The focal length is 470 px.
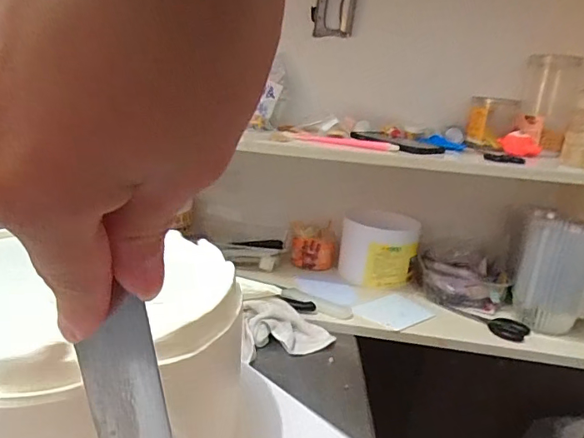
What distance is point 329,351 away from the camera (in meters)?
0.676

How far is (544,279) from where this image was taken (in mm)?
749

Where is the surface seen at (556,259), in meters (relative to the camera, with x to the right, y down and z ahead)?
(0.406, 0.062, 0.734)

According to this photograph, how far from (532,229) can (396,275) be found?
0.238 metres

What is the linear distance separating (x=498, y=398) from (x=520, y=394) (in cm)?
4.8

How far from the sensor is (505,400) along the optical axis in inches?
44.09

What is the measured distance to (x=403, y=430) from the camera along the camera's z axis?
1.156 m

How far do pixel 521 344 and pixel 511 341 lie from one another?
0.015m

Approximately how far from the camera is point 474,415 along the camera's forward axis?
44.87 inches

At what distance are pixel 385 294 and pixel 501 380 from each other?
0.460 metres

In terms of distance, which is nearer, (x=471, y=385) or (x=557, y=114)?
(x=557, y=114)

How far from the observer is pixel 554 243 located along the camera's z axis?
73.1cm

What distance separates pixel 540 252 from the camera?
0.740m

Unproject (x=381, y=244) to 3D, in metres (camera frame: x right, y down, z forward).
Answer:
(0.162, 0.046, 0.853)

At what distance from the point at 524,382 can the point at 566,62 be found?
2.301ft

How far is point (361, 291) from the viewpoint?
873 mm

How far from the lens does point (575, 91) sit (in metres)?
0.856

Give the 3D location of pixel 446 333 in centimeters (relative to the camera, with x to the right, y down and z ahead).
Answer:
(23.9, 17.7, 73.6)

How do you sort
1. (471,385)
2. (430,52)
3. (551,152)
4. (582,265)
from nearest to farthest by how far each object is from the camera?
(582,265)
(551,152)
(430,52)
(471,385)

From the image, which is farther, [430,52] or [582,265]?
[430,52]

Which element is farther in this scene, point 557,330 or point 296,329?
point 557,330

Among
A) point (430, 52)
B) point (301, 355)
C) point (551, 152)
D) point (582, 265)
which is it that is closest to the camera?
point (301, 355)

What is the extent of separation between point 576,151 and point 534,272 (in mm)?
202
